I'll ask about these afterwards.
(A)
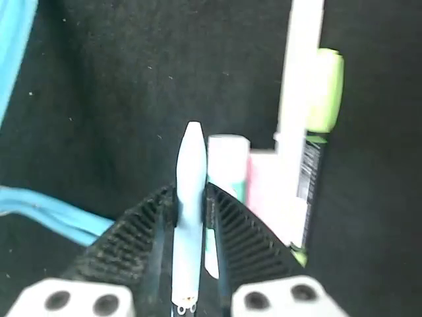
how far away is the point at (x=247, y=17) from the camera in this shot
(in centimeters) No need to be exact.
15 cm.
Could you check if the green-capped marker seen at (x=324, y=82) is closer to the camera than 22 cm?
Yes.
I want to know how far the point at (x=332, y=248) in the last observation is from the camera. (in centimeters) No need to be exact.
18 cm.
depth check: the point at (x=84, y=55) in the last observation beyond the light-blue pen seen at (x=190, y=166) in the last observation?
Yes.
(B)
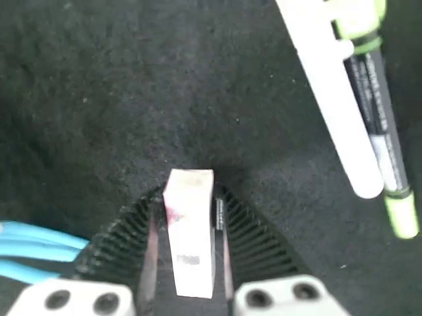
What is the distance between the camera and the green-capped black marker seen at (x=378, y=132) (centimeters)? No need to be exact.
11 cm.
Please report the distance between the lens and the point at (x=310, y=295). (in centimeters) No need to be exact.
8 cm.
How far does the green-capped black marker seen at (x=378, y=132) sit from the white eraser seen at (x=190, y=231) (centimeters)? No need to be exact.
8 cm.
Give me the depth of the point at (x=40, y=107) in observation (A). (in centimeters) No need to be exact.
17 cm.
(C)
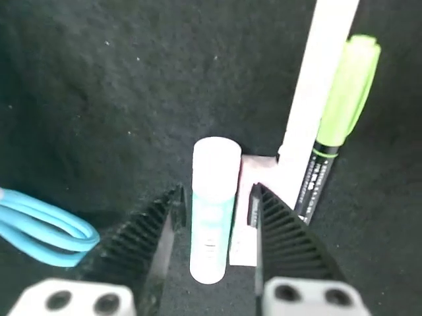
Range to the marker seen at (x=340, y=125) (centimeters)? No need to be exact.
12 cm.
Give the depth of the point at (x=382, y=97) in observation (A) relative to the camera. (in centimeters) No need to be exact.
16 cm.
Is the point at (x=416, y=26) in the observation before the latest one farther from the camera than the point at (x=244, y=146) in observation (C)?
No.
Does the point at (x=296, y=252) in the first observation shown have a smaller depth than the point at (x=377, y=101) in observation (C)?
No.
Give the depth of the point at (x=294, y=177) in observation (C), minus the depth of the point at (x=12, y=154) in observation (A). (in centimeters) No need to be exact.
-4 cm.
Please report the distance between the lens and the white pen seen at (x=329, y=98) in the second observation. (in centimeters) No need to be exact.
11 cm.
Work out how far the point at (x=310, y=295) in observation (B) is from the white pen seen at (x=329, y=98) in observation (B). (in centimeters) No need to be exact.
7 cm.
